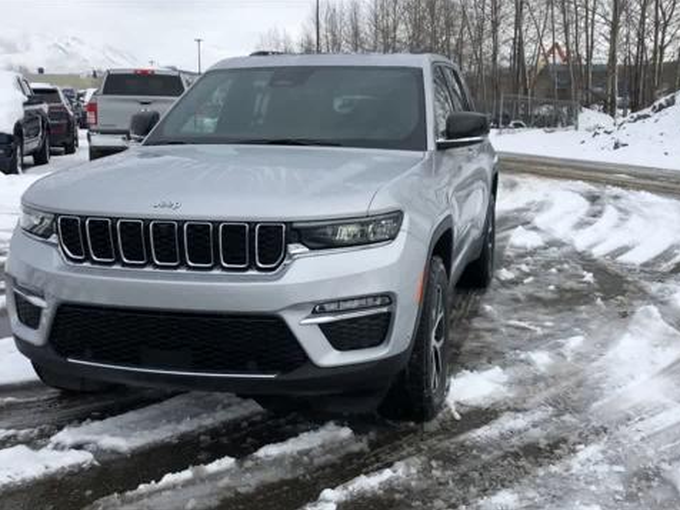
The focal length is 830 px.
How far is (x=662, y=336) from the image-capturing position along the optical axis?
218 inches

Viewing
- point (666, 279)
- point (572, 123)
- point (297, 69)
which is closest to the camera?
point (297, 69)

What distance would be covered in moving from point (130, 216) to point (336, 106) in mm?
1825

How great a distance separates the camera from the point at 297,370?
3.27 metres

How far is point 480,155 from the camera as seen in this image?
6.12 metres

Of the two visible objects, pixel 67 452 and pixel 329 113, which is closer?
pixel 67 452

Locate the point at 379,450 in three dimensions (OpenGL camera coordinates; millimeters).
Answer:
(177, -881, -3735)

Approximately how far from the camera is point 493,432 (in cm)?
396

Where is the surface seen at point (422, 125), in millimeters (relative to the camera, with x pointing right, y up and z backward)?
(451, 715, -4559)

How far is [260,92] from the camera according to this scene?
499 centimetres

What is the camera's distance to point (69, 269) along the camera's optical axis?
339 cm

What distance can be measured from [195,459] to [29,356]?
0.85m

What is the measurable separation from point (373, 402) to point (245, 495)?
667 mm

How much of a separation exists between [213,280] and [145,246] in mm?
339

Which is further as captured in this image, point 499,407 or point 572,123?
point 572,123

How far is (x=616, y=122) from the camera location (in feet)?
114

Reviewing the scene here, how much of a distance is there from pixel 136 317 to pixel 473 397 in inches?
76.6

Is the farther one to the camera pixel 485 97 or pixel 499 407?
pixel 485 97

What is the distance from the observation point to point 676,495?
3359 mm

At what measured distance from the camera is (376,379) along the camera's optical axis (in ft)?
11.2

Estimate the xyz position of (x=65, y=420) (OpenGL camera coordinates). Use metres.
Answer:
(-1.34, -0.81, -4.03)

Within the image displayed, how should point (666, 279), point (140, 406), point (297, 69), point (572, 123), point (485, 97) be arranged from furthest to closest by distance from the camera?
point (485, 97)
point (572, 123)
point (666, 279)
point (297, 69)
point (140, 406)

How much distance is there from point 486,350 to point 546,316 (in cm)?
104
